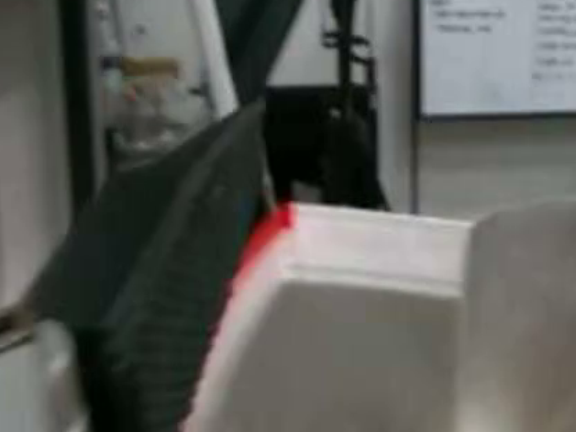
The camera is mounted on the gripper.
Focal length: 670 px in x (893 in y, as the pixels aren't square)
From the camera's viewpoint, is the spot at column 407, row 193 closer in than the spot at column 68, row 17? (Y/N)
N
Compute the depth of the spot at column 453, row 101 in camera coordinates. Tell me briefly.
2.36 m from the camera.
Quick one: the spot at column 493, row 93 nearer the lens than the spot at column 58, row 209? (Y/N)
N
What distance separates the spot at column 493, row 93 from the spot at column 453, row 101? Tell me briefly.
0.15 m or so.
